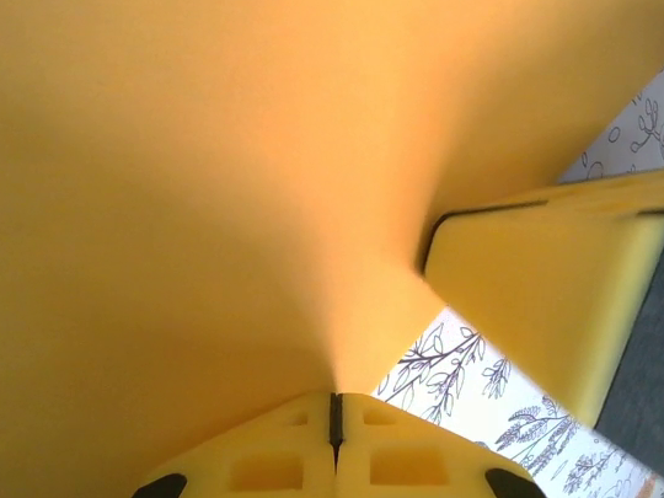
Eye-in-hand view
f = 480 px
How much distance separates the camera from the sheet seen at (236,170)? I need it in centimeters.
7 cm.

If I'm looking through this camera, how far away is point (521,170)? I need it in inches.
4 in.

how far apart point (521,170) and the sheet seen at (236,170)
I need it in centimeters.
7 cm.

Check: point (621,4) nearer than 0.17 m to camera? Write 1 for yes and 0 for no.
1

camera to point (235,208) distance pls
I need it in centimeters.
7 cm.

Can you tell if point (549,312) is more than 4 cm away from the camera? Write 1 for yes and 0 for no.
1

